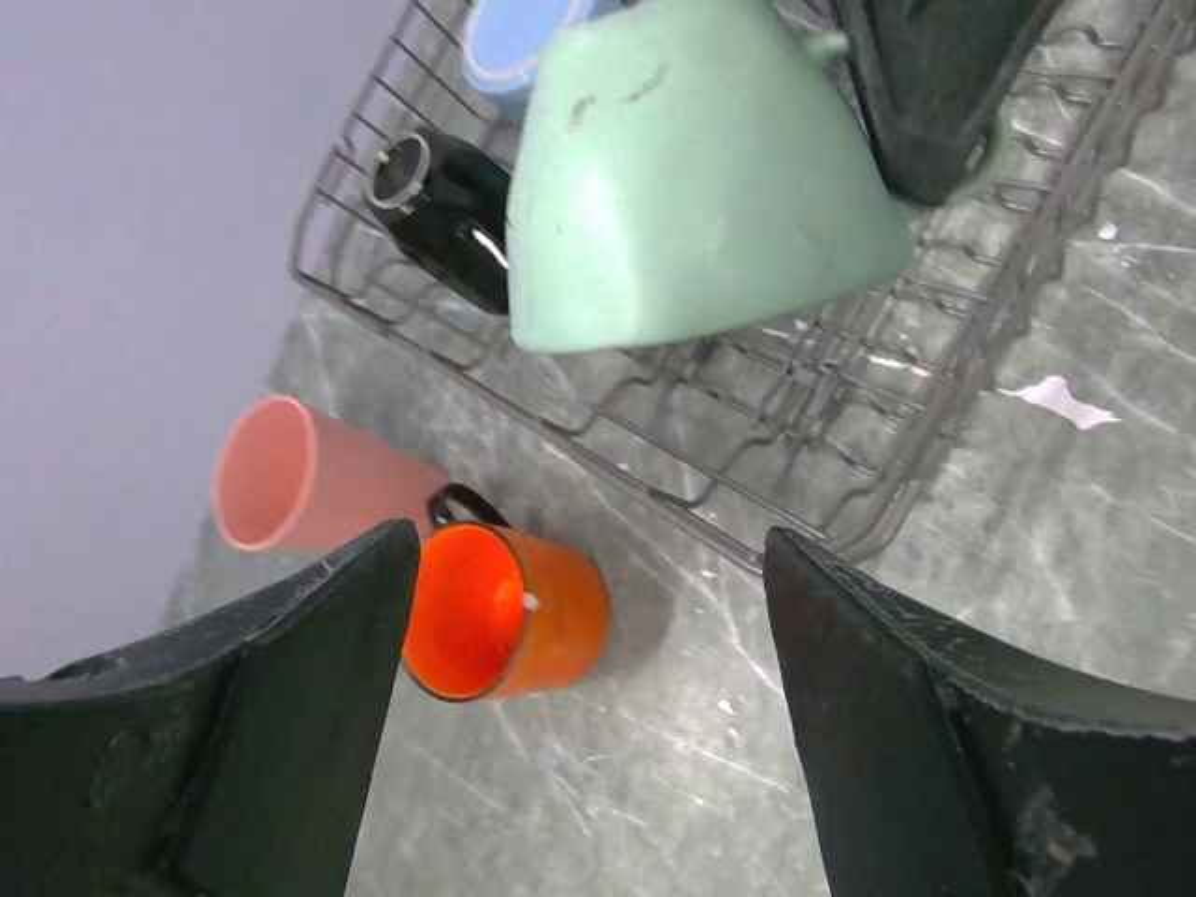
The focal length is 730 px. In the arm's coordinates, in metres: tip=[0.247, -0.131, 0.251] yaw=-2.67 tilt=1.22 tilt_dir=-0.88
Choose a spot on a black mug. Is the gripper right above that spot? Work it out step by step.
Black mug: at (434, 187)
Going straight down, the gripper lands at: (871, 619)
Error right in the picture ≈ -0.176 m
Error up in the picture ≈ 0.227 m
Picture right, in the arm's axes = (cos(yaw), sin(yaw)) = (cos(-2.67), sin(-2.67)) = (-0.891, -0.454)
Picture up, in the arm's axes = (-sin(yaw), cos(yaw)) = (0.454, -0.891)
Move = error right × picture right + error up × picture up = -0.176 × (-0.891, -0.454) + 0.227 × (0.454, -0.891) = (0.260, -0.122) m
New position = tip + move = (0.247, -0.131) + (0.260, -0.122) = (0.507, -0.253) m
Distance to move = √(0.260² + (-0.122)²) = 0.287 m
Lined up (within 0.02 m)? 0.287 ≥ 0.02, so no
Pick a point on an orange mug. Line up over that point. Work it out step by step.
Orange mug: at (488, 630)
Going straight down, the gripper lands at: (871, 619)
Error right in the picture ≈ -0.212 m
Error up in the picture ≈ -0.001 m
Picture right, in the arm's axes = (cos(yaw), sin(yaw)) = (cos(-2.67), sin(-2.67)) = (-0.891, -0.454)
Picture up, in the arm's axes = (-sin(yaw), cos(yaw)) = (0.454, -0.891)
Move = error right × picture right + error up × picture up = -0.212 × (-0.891, -0.454) + (-0.001) × (0.454, -0.891) = (0.188, 0.097) m
New position = tip + move = (0.247, -0.131) + (0.188, 0.097) = (0.435, -0.034) m
Distance to move = √(0.188² + 0.097²) = 0.212 m
Lined up before moving (within 0.02 m)? 0.212 ≥ 0.02, so no
